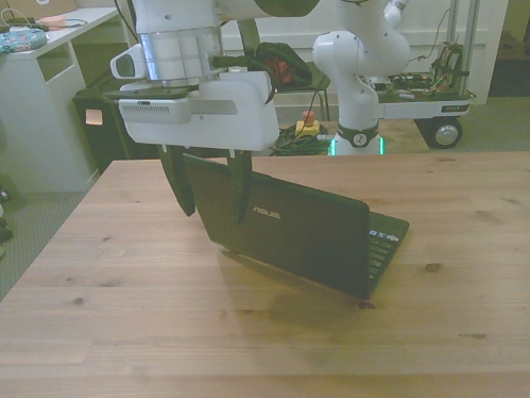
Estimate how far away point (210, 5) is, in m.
0.41
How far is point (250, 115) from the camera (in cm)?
41.4
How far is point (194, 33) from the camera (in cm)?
40.1
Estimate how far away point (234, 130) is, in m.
0.43
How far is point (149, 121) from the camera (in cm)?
48.1
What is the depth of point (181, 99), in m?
0.45
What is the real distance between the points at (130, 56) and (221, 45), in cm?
9.6
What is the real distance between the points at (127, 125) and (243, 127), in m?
0.17
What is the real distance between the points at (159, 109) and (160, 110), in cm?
0.4
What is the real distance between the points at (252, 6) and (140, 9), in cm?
11.5
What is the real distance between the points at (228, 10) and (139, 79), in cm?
12.5
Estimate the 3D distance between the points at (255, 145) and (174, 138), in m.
0.11
